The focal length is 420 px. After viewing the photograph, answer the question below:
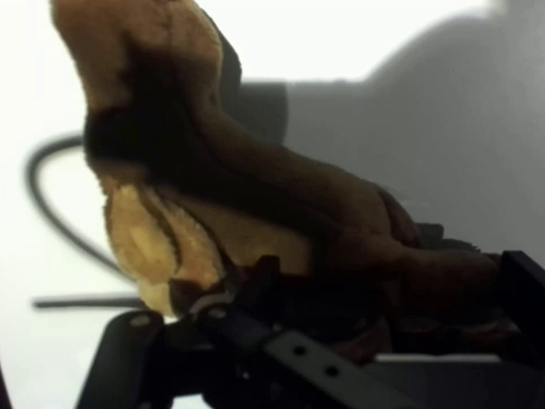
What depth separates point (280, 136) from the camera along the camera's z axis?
0.18 metres

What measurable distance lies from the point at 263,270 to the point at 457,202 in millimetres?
97

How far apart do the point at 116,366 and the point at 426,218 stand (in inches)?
5.48

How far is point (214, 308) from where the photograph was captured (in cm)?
11.6

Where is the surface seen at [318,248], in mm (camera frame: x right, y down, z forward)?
(16, 15, 143)

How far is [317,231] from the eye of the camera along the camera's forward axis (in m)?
0.14

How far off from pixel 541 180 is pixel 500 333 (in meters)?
0.07

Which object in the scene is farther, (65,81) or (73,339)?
(73,339)

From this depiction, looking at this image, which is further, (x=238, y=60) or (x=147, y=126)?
(x=238, y=60)

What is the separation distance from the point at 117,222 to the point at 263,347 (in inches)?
3.17

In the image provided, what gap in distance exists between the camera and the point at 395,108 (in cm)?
16.8

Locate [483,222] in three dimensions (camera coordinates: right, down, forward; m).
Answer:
(0.095, 0.008, 0.180)

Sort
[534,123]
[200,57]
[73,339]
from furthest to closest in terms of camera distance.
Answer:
[73,339]
[534,123]
[200,57]

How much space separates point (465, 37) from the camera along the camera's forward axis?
155 mm

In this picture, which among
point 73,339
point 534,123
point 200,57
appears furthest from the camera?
point 73,339

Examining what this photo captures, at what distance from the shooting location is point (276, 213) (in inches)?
5.65

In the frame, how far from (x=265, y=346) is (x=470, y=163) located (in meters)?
0.13

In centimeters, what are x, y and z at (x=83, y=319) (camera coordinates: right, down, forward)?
(-9.8, 6.0, 22.6)

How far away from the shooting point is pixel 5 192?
0.20 m

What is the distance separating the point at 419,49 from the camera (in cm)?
15.9

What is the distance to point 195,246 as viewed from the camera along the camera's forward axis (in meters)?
0.15

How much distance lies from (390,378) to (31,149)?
180 millimetres

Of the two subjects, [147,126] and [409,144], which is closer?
[147,126]
